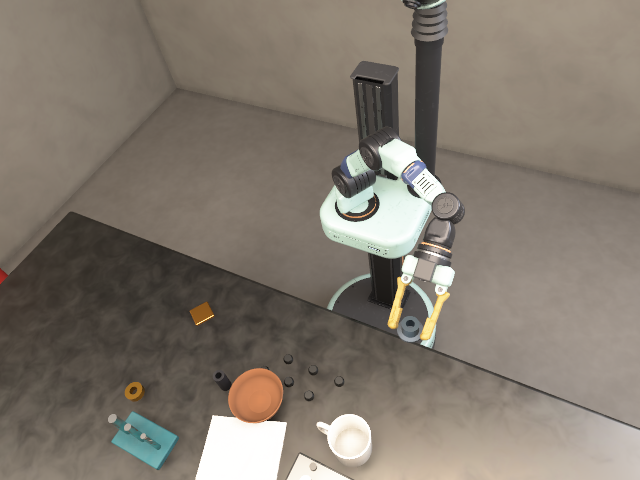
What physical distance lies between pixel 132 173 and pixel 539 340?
2.29m

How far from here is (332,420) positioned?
1158mm

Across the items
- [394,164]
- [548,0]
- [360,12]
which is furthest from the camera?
[360,12]

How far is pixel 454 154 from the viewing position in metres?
2.68

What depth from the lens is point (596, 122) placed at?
2193 millimetres

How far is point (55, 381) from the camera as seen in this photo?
1316 mm

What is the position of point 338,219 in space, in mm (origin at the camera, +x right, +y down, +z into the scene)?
(48, -53, 1323)

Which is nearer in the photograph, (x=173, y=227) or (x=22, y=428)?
(x=22, y=428)

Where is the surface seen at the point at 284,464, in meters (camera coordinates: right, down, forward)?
(-0.077, 0.489, 1.115)

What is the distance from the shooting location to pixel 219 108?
10.479 ft

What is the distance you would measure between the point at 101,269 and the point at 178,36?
6.446ft

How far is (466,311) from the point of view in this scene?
212.9 centimetres

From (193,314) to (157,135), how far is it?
204.3 cm

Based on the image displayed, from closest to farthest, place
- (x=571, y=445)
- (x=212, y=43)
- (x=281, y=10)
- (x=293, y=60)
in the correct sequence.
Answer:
(x=571, y=445), (x=281, y=10), (x=293, y=60), (x=212, y=43)

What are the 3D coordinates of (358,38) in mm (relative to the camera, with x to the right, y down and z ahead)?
(182, -955, 2427)

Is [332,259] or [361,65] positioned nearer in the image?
[361,65]

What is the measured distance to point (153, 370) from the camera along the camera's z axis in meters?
1.30

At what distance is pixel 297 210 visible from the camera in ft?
8.51

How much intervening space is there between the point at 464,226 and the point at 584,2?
39.43 inches

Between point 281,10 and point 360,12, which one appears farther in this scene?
point 281,10

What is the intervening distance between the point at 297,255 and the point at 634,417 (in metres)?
1.47

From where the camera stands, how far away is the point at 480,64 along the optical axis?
2.24m

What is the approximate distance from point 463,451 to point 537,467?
0.480 feet
